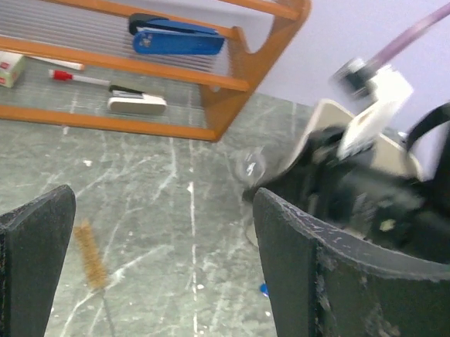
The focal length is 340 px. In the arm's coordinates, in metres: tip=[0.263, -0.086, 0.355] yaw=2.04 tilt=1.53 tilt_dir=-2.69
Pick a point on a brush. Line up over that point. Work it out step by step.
Brush: pixel (92, 263)
Spot straight below the gripper: (80, 323)
Error right in the picture ~ 0.001 m
Error up in the picture ~ 0.070 m
Picture right, in the arm's axes = (cos(yaw), sin(yaw)) = (cos(2.04), sin(2.04)) = (-0.452, 0.892)
Picture up, in the arm's axes = (-sin(yaw), cos(yaw)) = (-0.892, -0.452)
Move = error right * picture right + error up * picture up = 0.001 * (-0.452, 0.892) + 0.070 * (-0.892, -0.452) = (-0.063, -0.031) m
New position = tip + move = (0.263, -0.086) + (-0.063, -0.031) = (0.200, -0.117) m
Distance to move = sqrt((-0.063)**2 + (-0.031)**2) = 0.070 m
Already lined up (within 0.02 m)? 0.070 >= 0.02, so no
